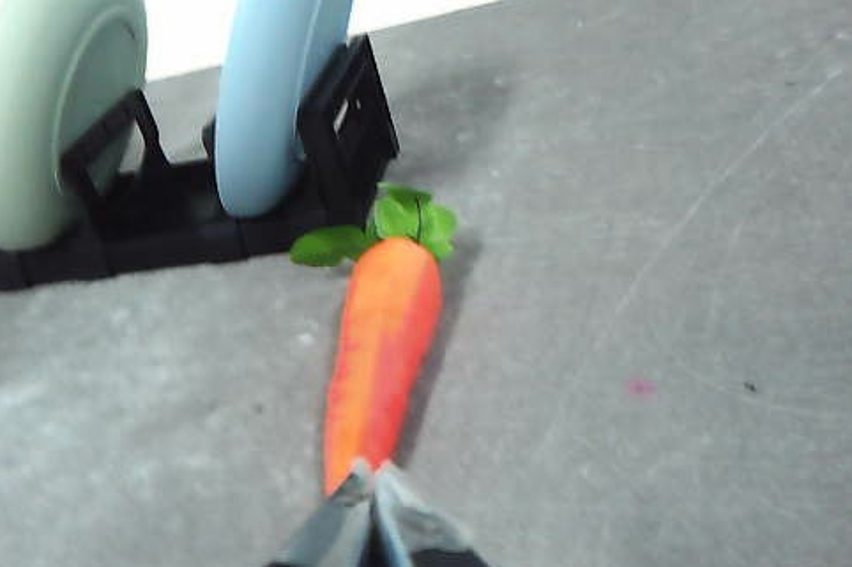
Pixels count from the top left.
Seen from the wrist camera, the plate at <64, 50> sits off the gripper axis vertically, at 6.0 centimetres up.
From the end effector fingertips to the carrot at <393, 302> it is 19.9 centimetres.
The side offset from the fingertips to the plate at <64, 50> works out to 15.8 centimetres to the left.
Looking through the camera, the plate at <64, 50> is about 40.9 centimetres away.
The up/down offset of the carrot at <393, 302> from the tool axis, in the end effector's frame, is 3.4 centimetres down.
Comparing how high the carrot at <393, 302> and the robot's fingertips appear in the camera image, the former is higher.
